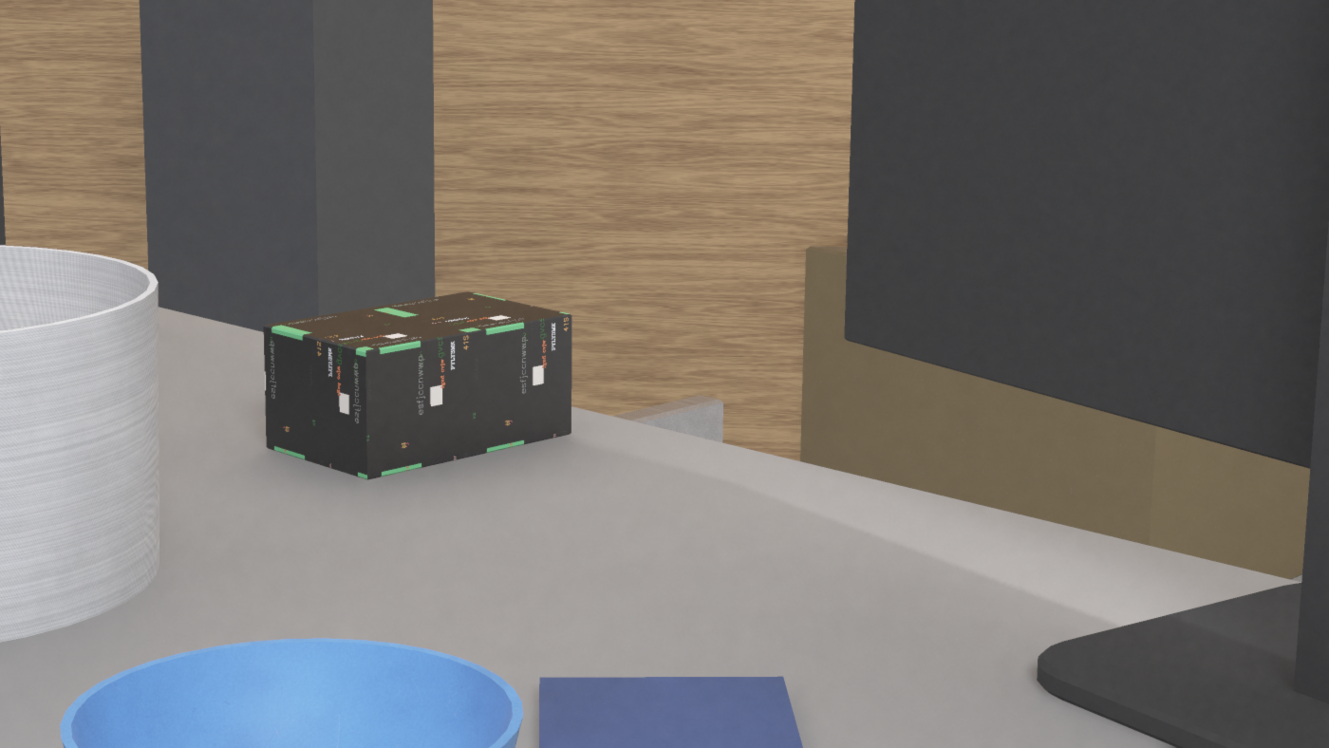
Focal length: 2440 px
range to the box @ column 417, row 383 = 112 cm.
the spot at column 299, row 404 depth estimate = 114 cm.
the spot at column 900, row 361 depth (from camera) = 344 cm.
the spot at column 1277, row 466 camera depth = 342 cm.
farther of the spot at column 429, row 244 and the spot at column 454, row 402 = The spot at column 429, row 244.
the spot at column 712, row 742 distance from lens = 78 cm.
